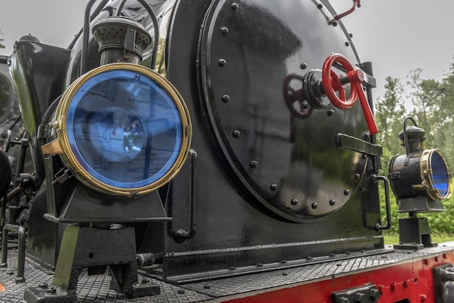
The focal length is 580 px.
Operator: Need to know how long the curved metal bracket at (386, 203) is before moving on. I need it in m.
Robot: 0.21 metres
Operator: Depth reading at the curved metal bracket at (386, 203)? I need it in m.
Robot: 2.27 metres
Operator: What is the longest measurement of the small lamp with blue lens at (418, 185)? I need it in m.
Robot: 0.53 metres
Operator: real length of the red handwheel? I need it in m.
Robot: 0.30 metres
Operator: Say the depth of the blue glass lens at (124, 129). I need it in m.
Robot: 1.37 metres
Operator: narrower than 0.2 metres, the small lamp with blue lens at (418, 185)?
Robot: no
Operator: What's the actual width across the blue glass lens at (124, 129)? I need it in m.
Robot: 0.26 metres
